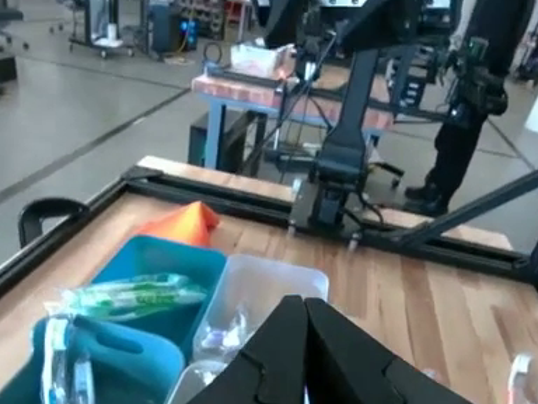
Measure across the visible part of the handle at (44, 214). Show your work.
Real span ≈ 8.8 cm
Endpoints: (18, 230), (72, 199)
Span in pixels = sqrt((72 - 18)^2 + (230 - 199)^2) = 62 px
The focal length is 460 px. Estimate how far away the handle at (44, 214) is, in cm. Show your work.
Distance from the camera = focal length * real span / span in pixels = 460 * 8.8 / 62 = 65.3 cm
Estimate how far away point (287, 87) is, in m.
1.79
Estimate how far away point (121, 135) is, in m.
3.50
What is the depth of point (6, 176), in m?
2.67
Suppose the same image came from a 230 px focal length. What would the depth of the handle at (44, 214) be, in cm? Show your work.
Distance from the camera = focal length * real span / span in pixels = 230 * 8.8 / 62 = 32.6 cm
